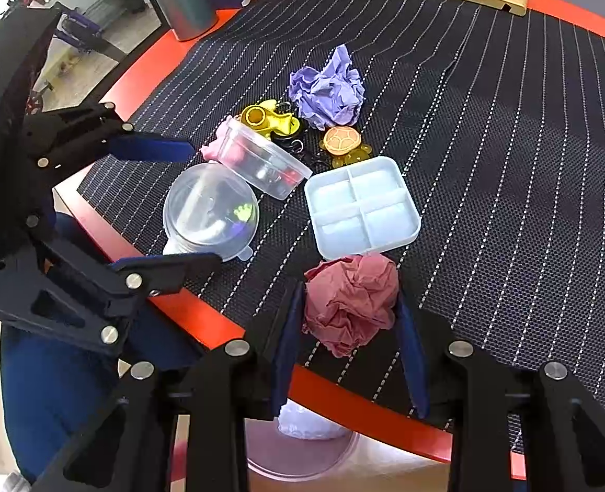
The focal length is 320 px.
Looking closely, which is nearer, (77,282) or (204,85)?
(77,282)

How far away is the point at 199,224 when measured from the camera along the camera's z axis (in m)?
0.186

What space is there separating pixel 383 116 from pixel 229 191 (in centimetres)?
11.9

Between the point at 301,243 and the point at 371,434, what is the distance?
0.114m

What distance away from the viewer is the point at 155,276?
14.1 cm

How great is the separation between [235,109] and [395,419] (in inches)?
10.08

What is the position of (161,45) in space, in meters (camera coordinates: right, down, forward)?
(-0.219, -0.280, 0.372)

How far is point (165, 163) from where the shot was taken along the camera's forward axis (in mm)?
253

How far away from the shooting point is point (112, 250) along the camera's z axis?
0.764 feet

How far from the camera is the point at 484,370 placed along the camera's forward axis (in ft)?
0.217

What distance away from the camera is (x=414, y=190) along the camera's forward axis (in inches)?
7.27

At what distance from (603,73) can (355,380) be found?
1.152 feet

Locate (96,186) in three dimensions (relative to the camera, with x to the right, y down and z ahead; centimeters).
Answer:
(-21.0, -5.2, 27.4)

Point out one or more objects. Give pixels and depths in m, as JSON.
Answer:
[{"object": "white four-compartment tray", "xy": [362, 205], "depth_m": 0.180}, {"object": "crumpled pink paper ball", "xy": [352, 302], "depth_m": 0.105}, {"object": "bin", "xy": [302, 451], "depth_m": 0.474}, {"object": "black striped mat", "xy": [529, 142], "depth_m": 0.172}, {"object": "round red counter", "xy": [148, 64], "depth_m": 0.356}]

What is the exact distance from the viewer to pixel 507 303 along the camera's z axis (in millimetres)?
145

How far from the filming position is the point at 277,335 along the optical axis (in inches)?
3.59

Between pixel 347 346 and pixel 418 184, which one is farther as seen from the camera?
pixel 418 184

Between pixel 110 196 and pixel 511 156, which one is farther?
pixel 110 196
